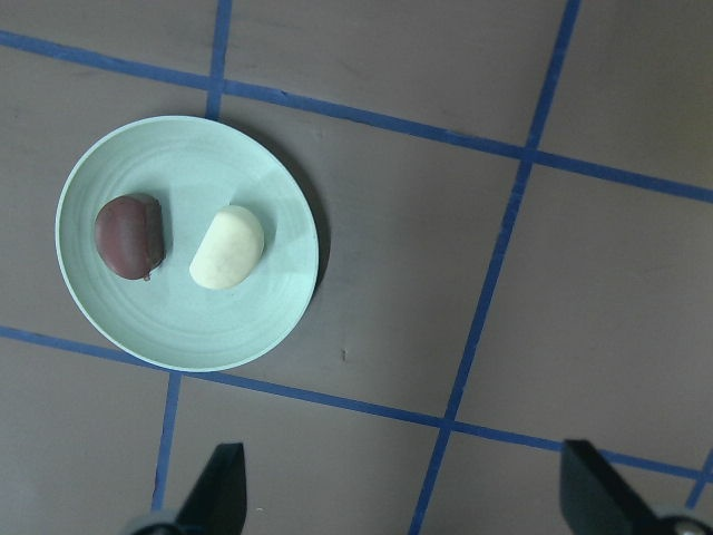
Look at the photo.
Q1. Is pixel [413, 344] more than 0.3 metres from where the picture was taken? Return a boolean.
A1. true

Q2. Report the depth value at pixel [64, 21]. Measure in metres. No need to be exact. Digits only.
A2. 0.37

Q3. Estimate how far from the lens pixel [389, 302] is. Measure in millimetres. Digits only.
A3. 425

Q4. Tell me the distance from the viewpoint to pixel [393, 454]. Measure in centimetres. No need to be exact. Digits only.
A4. 46

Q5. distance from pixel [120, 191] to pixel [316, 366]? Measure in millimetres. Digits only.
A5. 211

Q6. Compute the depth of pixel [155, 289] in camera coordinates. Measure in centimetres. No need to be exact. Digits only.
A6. 42

